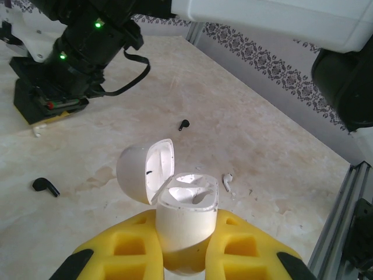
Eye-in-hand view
Q: Depth estimate for the spot at pixel (312, 159), please. [centimetres]
A: 56.5 cm.
Q: How far does the camera sit from the spot at pixel (22, 202)? [centimetres]
A: 25.6 cm.
Q: What's the depth of the spot at pixel (221, 38) in this frame? [centimetres]
A: 85.4 cm.
Q: Measured from the camera, is the spot at pixel (40, 109) farther than the spot at pixel (217, 129)?
A: No.
Q: If you measured straight from the spot at pixel (312, 159) to the spot at pixel (217, 129) with a ruler, what would you get? [centimetres]
A: 26.3 cm.
Q: Could you estimate how far the spot at pixel (211, 204) is from the camera? [centimetres]
A: 7.2 cm.
Q: Checking: how far is the spot at pixel (40, 109) from the spot at pixel (22, 202)? [centimetres]
A: 11.1 cm.
